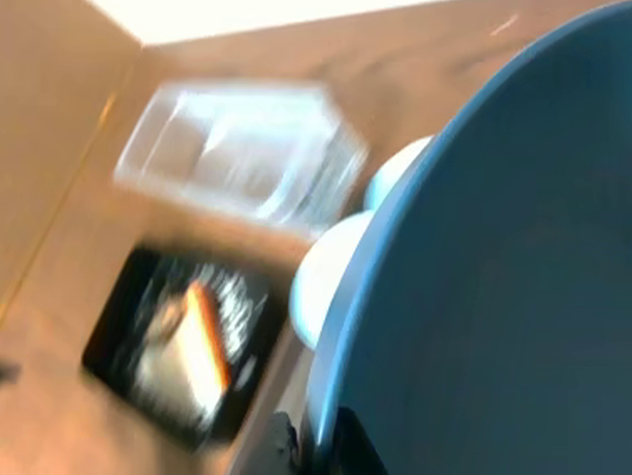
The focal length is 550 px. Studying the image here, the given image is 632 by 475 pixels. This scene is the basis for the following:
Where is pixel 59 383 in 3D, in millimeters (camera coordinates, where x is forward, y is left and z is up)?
(766, 366, -208)

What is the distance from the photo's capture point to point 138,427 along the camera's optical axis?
0.629 m

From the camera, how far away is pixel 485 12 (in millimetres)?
566

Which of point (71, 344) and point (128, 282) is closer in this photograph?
point (128, 282)

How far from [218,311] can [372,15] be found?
0.402m

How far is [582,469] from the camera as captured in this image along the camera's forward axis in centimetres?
13.8

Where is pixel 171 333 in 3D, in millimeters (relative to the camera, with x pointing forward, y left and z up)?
(641, 171, -113)

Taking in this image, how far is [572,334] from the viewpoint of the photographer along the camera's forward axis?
141 millimetres

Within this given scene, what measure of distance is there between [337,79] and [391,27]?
86 millimetres

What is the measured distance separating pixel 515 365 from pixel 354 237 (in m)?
0.371

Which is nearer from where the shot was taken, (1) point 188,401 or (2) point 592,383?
(2) point 592,383

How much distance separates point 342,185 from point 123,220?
42.8 centimetres

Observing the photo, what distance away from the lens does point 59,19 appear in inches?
37.38

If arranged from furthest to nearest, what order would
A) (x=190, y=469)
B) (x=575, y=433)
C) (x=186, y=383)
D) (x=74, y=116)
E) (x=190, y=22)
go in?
(x=74, y=116) → (x=190, y=22) → (x=186, y=383) → (x=190, y=469) → (x=575, y=433)

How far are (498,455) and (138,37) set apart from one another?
1092mm

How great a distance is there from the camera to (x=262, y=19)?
83.1 centimetres

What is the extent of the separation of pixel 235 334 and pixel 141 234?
28.5cm

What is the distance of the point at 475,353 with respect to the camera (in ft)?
0.425

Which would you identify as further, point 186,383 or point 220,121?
point 220,121

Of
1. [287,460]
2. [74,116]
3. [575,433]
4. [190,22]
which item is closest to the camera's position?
[287,460]

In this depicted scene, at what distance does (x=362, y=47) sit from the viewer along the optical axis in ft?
2.169

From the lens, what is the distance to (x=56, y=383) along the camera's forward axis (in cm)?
77.2

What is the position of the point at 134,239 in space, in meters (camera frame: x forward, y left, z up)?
(0.796, 0.265, -0.003)
